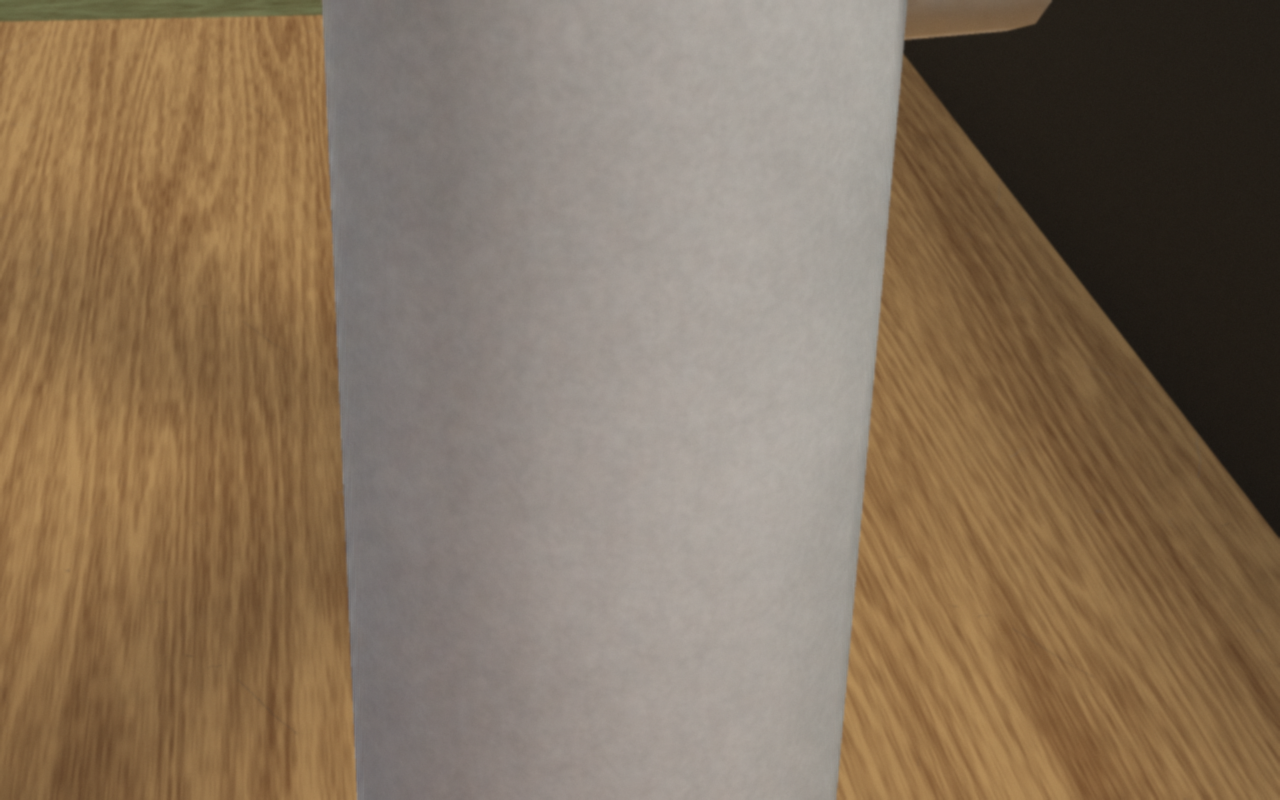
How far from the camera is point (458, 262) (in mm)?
172

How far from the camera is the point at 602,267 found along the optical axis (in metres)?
0.168

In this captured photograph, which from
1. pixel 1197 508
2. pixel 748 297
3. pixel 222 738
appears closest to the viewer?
pixel 748 297

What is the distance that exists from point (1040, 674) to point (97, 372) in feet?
1.255

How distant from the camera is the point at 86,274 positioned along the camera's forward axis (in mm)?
903

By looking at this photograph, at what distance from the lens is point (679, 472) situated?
0.178 meters

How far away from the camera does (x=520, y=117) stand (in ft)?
0.536

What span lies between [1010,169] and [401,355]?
86.0 cm

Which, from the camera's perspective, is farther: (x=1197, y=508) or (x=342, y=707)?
(x=1197, y=508)

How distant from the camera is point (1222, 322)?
784mm

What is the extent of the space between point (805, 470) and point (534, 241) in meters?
0.034

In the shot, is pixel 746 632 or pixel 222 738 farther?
pixel 222 738

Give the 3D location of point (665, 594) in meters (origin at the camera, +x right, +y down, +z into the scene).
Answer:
(0.002, 0.017, 0.183)

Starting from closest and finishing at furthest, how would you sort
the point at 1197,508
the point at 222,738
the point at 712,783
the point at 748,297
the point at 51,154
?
1. the point at 748,297
2. the point at 712,783
3. the point at 222,738
4. the point at 1197,508
5. the point at 51,154

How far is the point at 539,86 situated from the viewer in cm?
16.1

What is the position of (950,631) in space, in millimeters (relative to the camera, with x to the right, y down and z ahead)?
(100, 75, 691)

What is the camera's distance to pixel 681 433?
0.176 m

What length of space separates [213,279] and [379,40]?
75.1cm

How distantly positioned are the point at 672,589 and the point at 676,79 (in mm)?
46

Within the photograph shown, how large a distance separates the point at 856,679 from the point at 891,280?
0.965 ft

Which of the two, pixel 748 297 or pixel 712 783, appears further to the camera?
pixel 712 783

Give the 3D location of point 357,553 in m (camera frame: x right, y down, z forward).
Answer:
(-0.026, 0.014, 0.197)

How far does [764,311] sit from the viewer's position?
0.571 ft
